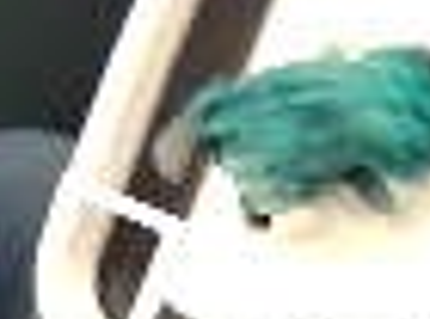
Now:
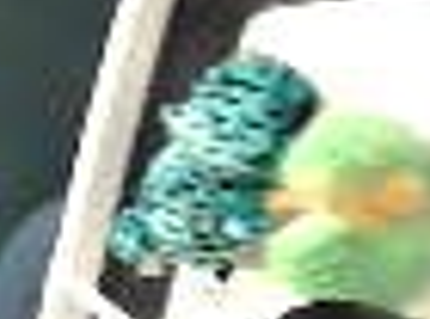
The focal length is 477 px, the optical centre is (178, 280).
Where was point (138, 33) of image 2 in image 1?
out of view
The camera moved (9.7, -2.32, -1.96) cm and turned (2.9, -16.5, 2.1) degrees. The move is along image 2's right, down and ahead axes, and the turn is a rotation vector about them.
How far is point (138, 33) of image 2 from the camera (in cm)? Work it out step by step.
Match in image 1: out of view, so can't triangulate
Depth by eye ≈ 32.6 cm
